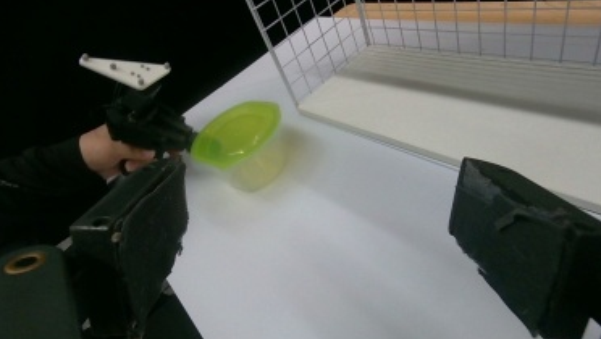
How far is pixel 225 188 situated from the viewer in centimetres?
41.7

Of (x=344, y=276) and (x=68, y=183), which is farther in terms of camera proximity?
(x=68, y=183)

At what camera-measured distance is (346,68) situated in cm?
48.4

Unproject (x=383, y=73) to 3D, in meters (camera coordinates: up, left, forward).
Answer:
(0.121, -0.104, 0.442)

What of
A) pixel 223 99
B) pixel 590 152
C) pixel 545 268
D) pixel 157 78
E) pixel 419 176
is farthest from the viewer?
pixel 223 99

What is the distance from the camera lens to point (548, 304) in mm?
69

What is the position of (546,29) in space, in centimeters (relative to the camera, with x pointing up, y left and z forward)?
(15.9, -28.0, 40.8)

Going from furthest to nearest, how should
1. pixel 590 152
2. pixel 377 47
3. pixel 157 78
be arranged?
pixel 377 47, pixel 157 78, pixel 590 152

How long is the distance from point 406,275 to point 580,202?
12.8 cm

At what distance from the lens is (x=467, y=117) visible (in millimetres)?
339

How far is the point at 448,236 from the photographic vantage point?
0.28 m

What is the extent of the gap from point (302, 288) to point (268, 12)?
117.7cm

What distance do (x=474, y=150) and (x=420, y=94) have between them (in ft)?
0.34

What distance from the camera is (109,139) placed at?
1.353 ft

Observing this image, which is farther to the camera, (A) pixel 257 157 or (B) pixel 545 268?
(A) pixel 257 157

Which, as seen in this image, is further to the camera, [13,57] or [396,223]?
[13,57]

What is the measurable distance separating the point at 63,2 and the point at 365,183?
1057mm

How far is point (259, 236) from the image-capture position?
1.129 feet

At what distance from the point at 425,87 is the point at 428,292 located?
0.23 meters

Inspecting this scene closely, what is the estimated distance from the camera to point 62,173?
0.43 meters

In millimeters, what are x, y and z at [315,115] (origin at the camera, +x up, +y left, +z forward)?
(67, -19, 436)

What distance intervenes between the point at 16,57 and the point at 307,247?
1.09 metres

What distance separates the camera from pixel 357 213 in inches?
12.71
